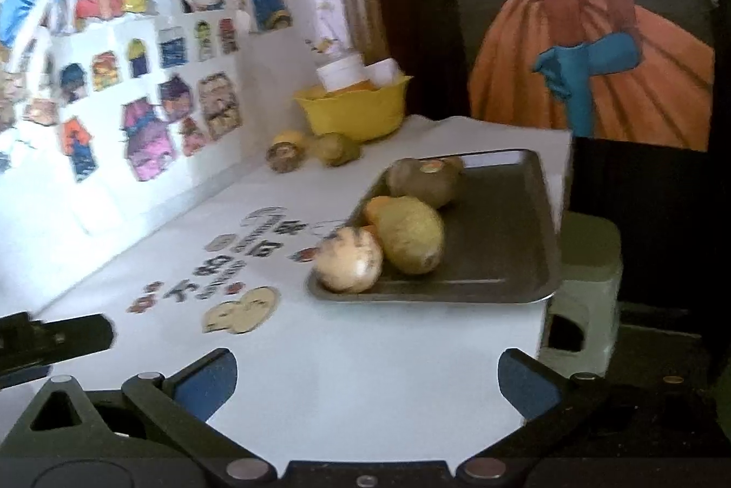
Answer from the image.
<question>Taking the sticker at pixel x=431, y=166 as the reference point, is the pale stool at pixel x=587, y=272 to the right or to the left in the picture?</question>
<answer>Right.</answer>
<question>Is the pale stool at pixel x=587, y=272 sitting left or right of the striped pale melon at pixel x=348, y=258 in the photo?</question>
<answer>Right.</answer>
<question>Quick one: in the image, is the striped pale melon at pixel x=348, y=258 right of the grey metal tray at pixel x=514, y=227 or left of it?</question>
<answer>Left.</answer>
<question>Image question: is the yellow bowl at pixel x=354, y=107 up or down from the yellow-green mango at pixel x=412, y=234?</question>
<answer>Up.</answer>
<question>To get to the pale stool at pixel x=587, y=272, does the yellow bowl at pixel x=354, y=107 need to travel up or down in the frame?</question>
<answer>Down.</answer>
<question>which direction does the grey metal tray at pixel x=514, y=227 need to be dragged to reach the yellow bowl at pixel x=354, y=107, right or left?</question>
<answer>Left.</answer>
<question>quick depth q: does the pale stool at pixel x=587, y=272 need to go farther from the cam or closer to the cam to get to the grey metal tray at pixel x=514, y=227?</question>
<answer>Closer.</answer>
